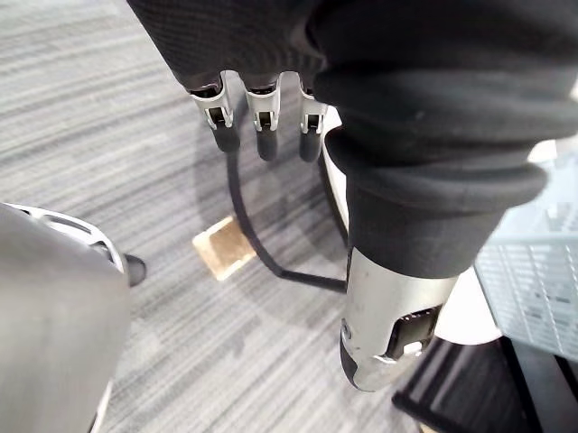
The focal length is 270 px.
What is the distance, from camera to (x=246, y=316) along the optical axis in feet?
2.058

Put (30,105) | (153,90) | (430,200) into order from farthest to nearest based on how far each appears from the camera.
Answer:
(153,90) → (30,105) → (430,200)

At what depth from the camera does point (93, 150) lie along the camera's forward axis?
522 mm

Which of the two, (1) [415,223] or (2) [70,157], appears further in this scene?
(2) [70,157]

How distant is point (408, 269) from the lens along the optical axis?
0.256 feet

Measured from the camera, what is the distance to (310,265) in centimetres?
71.4

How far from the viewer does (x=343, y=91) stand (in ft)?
0.198

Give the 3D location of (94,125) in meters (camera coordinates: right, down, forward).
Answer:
(-0.388, -0.190, 0.525)

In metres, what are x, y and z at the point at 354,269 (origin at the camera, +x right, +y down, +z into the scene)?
(0.020, 0.015, 0.093)

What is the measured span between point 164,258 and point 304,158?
480 mm

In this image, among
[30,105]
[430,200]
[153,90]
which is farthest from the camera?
[153,90]

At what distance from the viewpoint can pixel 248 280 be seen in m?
0.638

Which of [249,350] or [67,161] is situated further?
[249,350]

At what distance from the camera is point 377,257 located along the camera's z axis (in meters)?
0.082

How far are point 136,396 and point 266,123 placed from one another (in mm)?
594

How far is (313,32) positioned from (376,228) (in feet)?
0.166

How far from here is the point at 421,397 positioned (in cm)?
82.9

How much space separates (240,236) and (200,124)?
272 millimetres

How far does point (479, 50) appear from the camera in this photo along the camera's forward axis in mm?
44

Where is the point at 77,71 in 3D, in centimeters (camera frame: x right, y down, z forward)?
(-41.7, -29.2, 51.9)

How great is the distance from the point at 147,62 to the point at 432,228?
0.704 meters

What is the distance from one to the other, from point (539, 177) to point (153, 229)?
611mm

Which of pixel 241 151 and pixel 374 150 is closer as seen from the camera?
pixel 374 150
